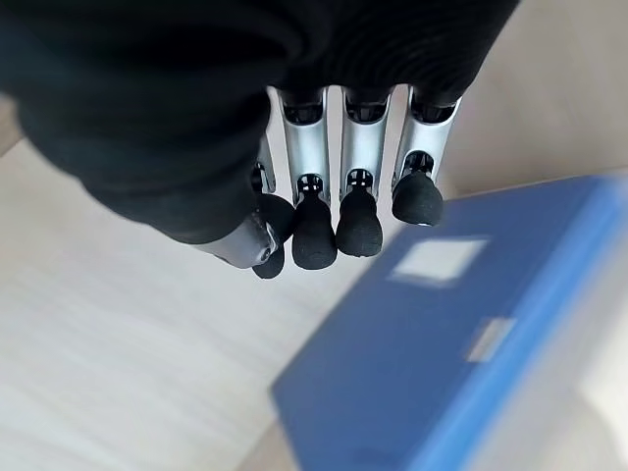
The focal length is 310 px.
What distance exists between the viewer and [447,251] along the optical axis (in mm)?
332

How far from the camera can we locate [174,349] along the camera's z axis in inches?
14.00

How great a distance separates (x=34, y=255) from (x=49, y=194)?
0.06 m

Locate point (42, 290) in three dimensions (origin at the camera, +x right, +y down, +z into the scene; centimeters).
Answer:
(-25.1, 4.1, 30.9)

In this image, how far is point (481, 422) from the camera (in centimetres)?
21.8

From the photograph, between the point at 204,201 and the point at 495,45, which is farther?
the point at 495,45

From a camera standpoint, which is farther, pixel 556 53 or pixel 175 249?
pixel 175 249

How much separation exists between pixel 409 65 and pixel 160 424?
0.41 meters

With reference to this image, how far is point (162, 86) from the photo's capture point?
4.5cm

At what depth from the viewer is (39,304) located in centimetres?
30.9

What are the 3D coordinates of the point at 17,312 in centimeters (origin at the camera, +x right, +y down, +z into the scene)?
(-27.1, 6.1, 30.2)

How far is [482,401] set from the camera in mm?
219

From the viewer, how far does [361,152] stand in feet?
0.41

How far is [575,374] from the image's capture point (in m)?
0.21

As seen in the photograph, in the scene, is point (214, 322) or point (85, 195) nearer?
point (85, 195)

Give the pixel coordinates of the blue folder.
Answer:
(442, 364)

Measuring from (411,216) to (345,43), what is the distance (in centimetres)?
6.8

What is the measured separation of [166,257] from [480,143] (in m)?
0.39
